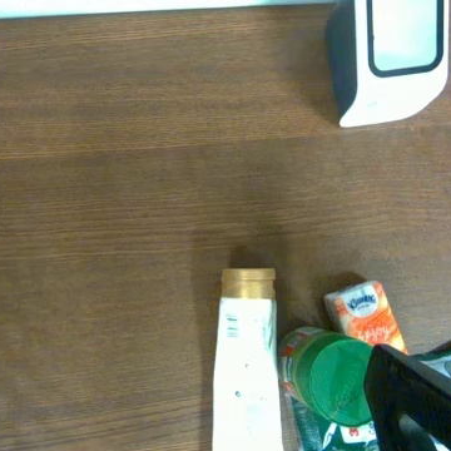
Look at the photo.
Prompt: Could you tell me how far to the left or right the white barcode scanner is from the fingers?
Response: Right by 7.6 inches.

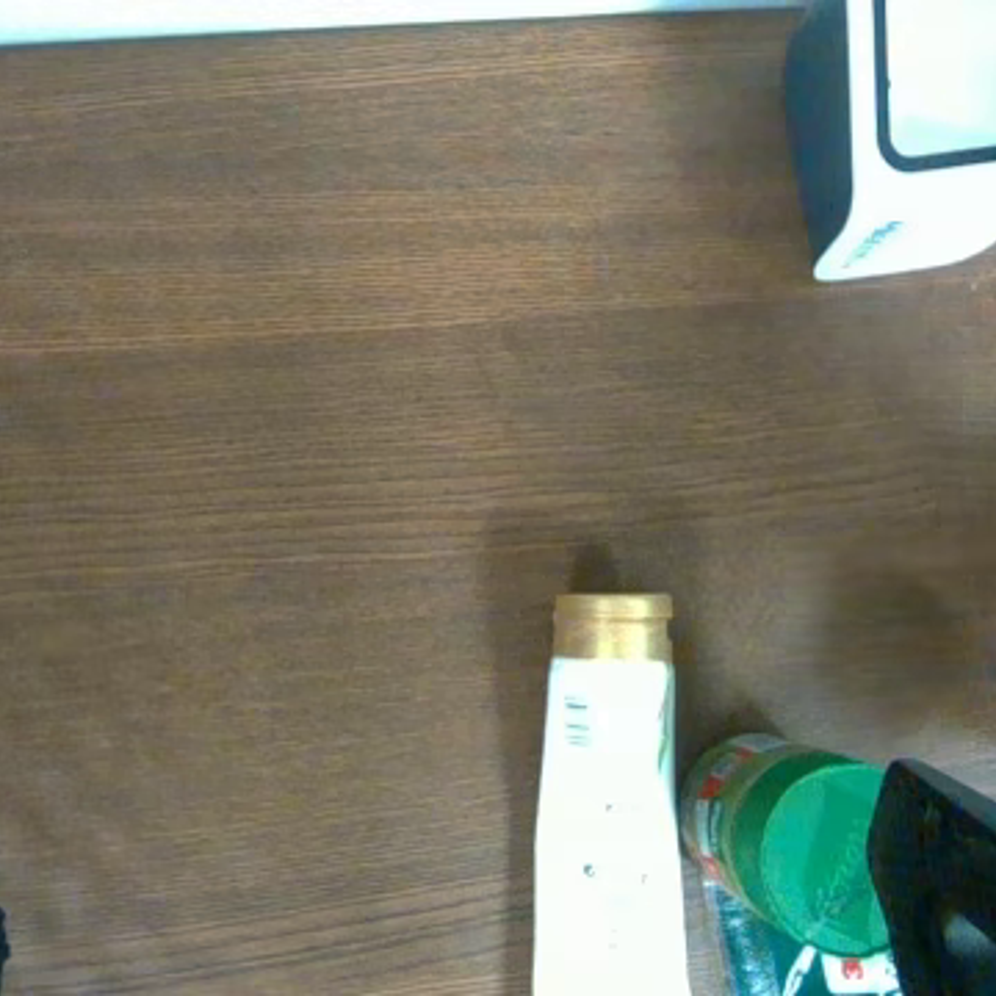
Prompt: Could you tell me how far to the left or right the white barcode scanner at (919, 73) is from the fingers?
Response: Right by 7.7 inches.

